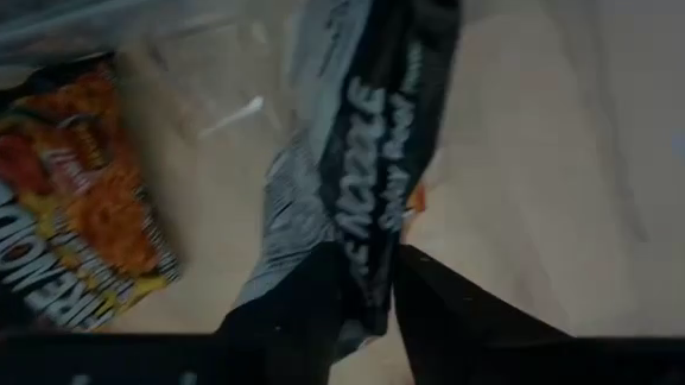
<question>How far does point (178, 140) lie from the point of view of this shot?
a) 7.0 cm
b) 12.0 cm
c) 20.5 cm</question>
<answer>c</answer>
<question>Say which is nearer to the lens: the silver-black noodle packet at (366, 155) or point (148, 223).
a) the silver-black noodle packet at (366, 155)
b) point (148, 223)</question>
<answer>a</answer>
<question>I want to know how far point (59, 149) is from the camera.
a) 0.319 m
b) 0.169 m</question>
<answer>b</answer>
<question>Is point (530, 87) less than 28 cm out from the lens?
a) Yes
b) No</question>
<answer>a</answer>
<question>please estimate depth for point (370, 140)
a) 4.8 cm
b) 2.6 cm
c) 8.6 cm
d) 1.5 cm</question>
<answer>c</answer>
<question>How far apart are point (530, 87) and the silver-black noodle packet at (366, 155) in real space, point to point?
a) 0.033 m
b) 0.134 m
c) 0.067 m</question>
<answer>b</answer>
